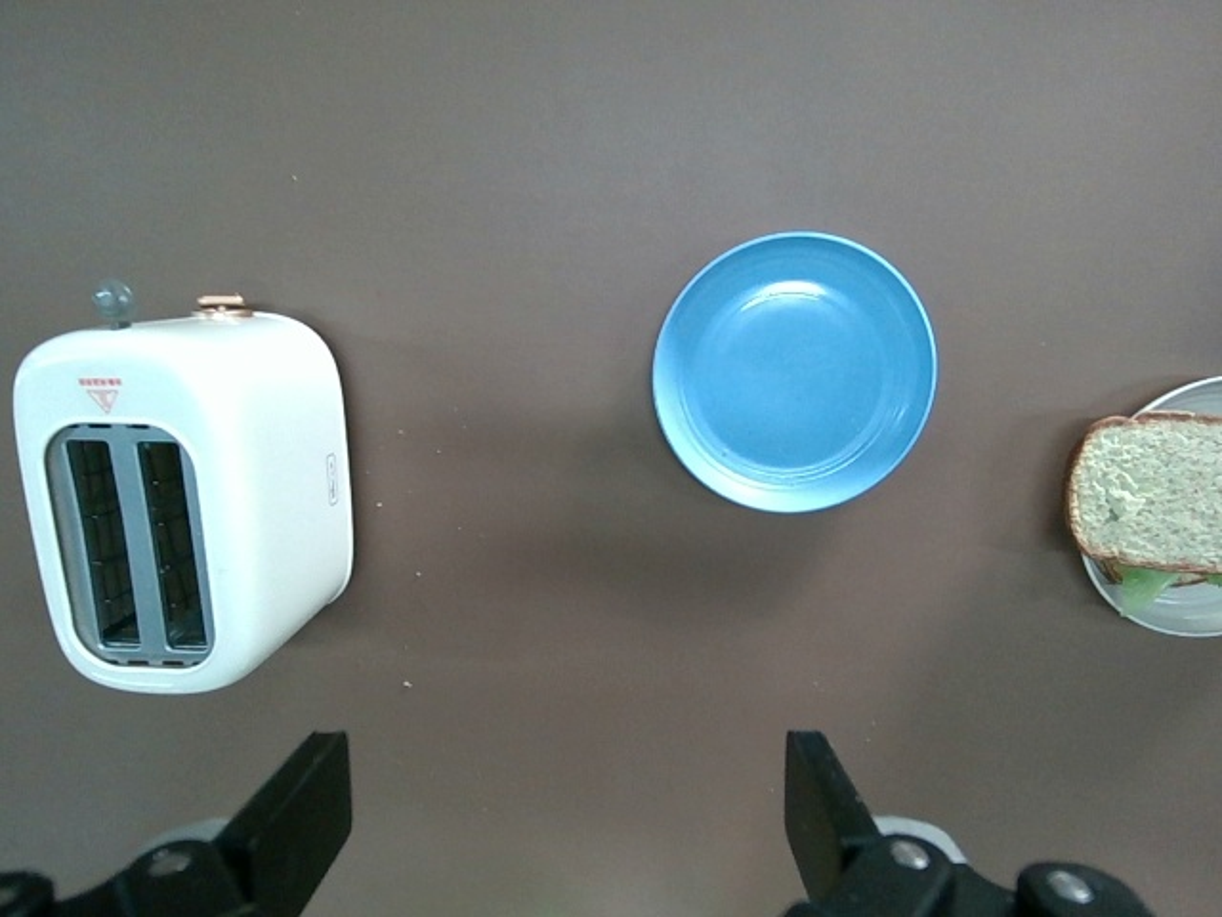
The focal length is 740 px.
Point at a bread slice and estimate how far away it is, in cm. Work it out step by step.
Location: (1142, 488)
Edge pixels: (1143, 413), (1143, 566)
Size in the image = 566 - 413 = 153 px
Actual size ~ 10.7 cm
Distance = focal length * actual size / size in the image = 740 * 10.7 / 153 = 51.8 cm
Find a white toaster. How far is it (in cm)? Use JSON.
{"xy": [184, 440], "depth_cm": 40.8}
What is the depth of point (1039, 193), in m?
0.508
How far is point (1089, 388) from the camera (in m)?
0.539
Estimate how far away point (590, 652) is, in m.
0.609
